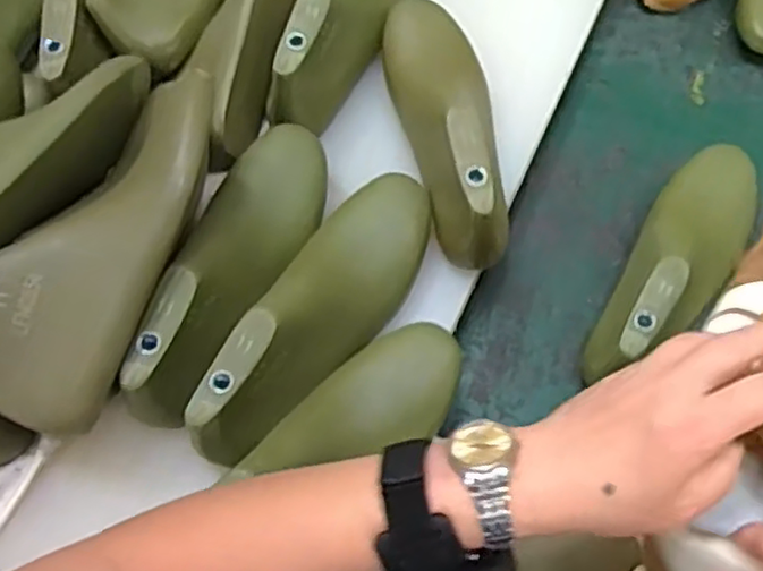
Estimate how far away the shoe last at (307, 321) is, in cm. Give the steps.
Opposite edges: (424, 192), (200, 455)
Physical span: about 26.2 cm
Span in pixels = sqrt((424 - 200)^2 + (455 - 192)^2) = 345 px
Focal length: about 760 px
Distance = focal length * physical span / span in pixels = 760 * 26.2 / 345 = 57.7 cm
